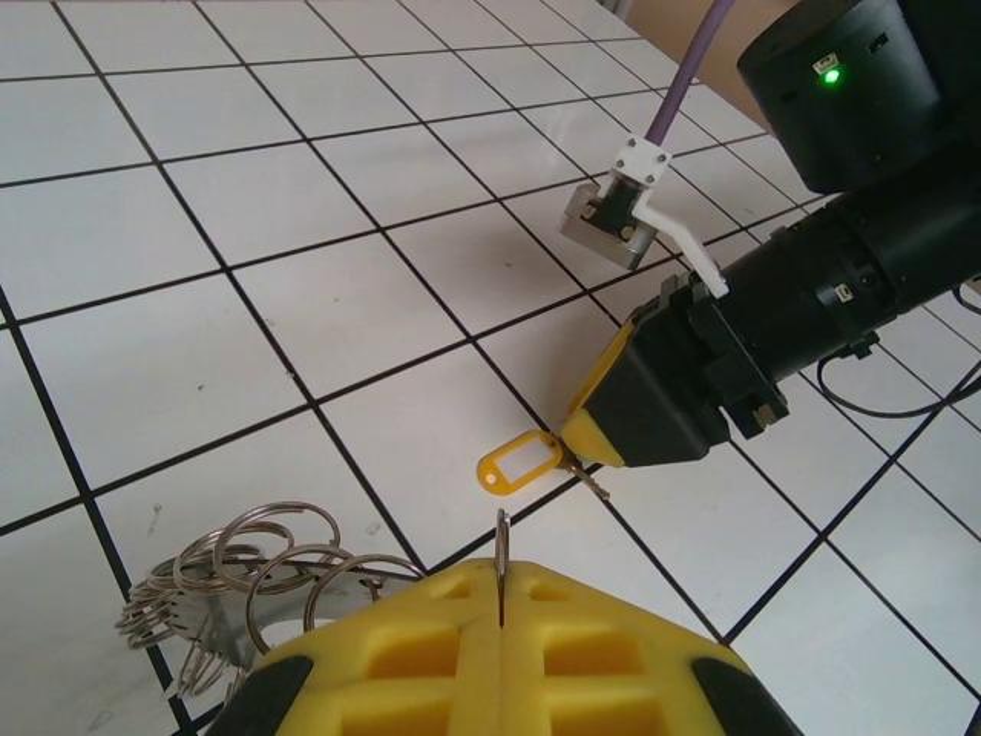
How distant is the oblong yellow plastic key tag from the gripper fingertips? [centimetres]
Something like 22.2 cm.
